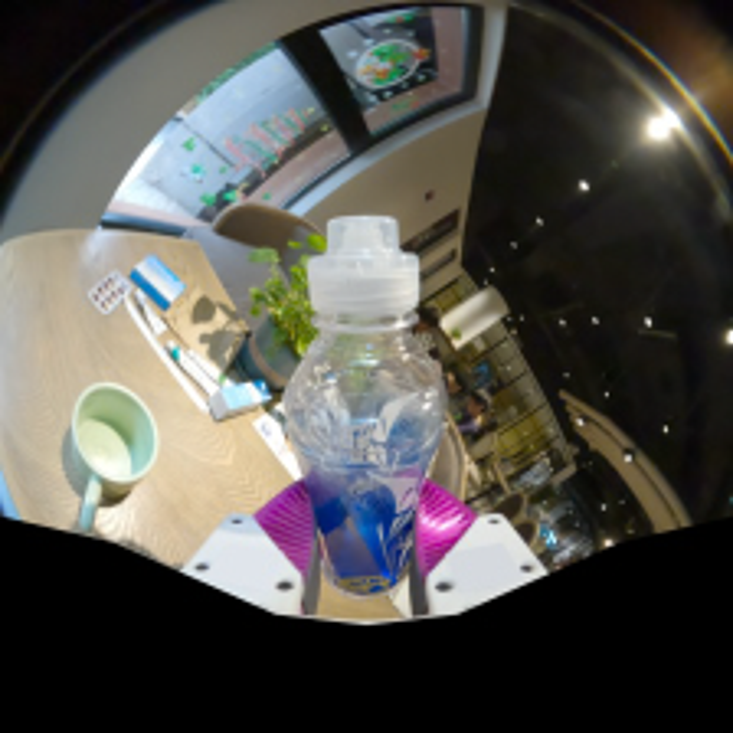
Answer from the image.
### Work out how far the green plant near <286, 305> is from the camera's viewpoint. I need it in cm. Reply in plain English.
The green plant near <286, 305> lies at roughly 45.2 cm from the camera.

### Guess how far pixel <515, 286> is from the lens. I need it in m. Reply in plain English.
The distance from the camera to pixel <515, 286> is 4.531 m.

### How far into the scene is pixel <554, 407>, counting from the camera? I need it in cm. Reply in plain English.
Pixel <554, 407> lies at roughly 511.9 cm from the camera.

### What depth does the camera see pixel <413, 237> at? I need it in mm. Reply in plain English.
Pixel <413, 237> is at a depth of 3376 mm.

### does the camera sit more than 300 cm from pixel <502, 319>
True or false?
true

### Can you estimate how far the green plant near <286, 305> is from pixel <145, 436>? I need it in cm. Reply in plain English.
The direct distance between pixel <145, 436> and the green plant near <286, 305> works out to 30.4 cm.

